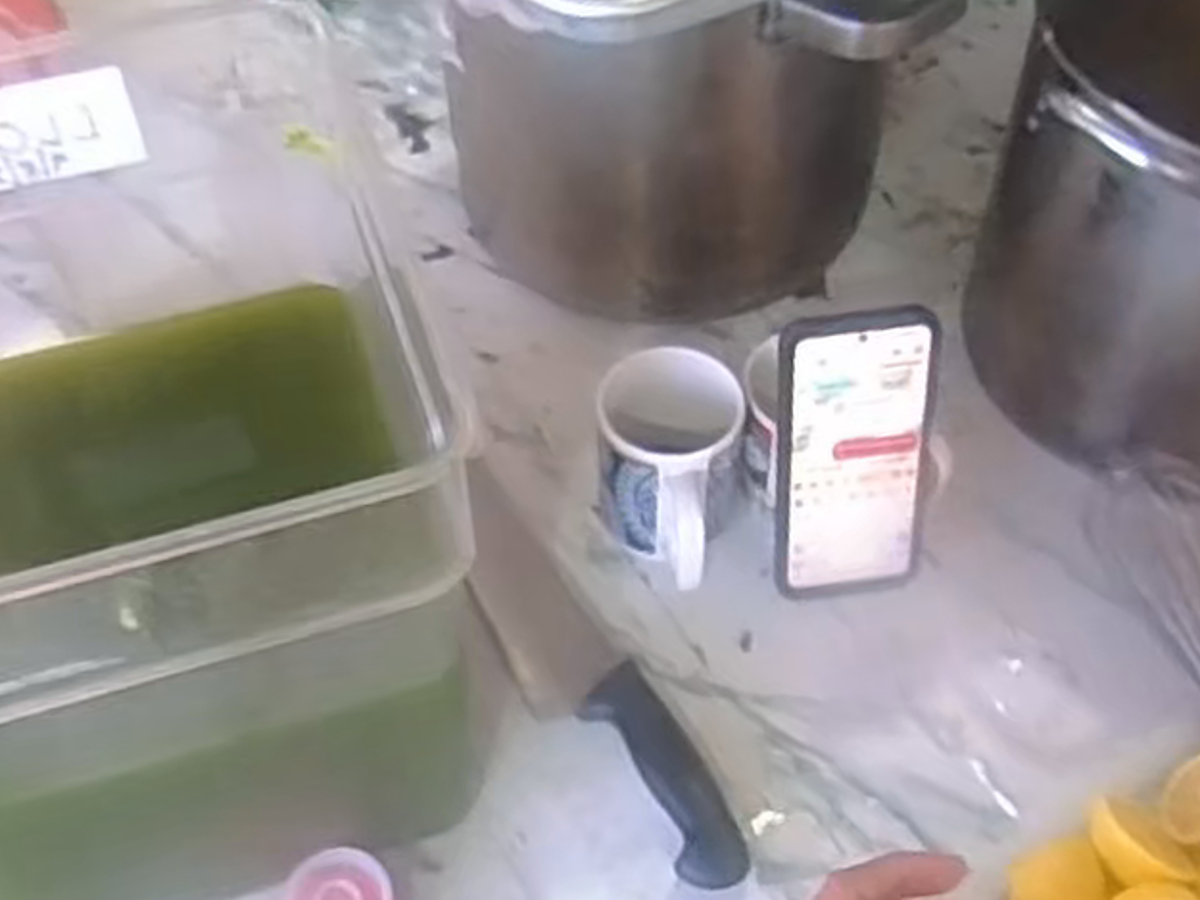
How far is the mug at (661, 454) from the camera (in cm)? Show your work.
Edges: (706, 351), (658, 577)
Real size across the line of sight ≈ 12.6 cm
Apparent size = √((706 - 658)² + (577 - 351)²) = 231 px
Focal length ≈ 1360 px
Depth = focal length × real size / apparent size = 1360 × 12.6 / 231 = 74.2 cm
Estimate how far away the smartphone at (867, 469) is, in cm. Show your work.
Edges: (860, 312), (850, 593)
Real size across the line of sight ≈ 14.7 cm
Apparent size = √((860 - 850)² + (593 - 312)²) = 281 px
Depth = focal length × real size / apparent size = 1360 × 14.7 / 281 = 71.1 cm
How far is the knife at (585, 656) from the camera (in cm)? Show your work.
Edges: (467, 493), (750, 873)
Real size across the line of sight ≈ 25.3 cm
Apparent size = √((750 - 467)² + (873 - 493)²) = 474 px
Depth = focal length × real size / apparent size = 1360 × 25.3 / 474 = 72.6 cm
